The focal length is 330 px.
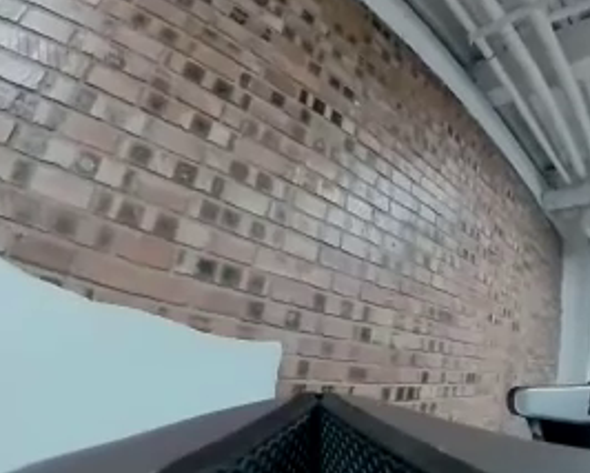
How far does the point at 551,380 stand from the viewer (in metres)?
2.223

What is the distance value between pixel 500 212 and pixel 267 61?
5.001 feet

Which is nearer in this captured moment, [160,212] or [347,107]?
[160,212]

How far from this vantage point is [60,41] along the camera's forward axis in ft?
1.809

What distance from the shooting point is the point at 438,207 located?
1.278 metres

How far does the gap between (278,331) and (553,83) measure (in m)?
1.936

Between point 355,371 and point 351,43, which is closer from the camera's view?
point 355,371

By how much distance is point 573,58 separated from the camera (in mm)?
1341

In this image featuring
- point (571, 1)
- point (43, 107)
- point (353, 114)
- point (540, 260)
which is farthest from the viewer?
point (540, 260)

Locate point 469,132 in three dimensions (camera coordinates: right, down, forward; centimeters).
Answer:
(89.1, -54.0, 155.6)

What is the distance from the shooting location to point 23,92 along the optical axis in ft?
1.675

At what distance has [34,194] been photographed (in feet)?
1.708

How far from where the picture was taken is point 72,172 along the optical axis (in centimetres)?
56.4

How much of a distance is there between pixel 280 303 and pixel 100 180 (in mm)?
482

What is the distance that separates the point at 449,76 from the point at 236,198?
53.59 inches

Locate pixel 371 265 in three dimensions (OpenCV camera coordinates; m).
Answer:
(0.235, 0.089, 1.008)

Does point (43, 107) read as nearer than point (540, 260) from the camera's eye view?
Yes

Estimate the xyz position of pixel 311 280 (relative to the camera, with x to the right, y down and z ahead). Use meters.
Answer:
(0.043, 0.116, 0.869)

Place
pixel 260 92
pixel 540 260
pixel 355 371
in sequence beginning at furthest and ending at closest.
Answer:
1. pixel 540 260
2. pixel 355 371
3. pixel 260 92

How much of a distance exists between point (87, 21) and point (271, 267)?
2.283 feet

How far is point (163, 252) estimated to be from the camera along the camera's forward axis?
2.147 ft

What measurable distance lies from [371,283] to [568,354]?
2729 mm

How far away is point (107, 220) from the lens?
0.597 meters
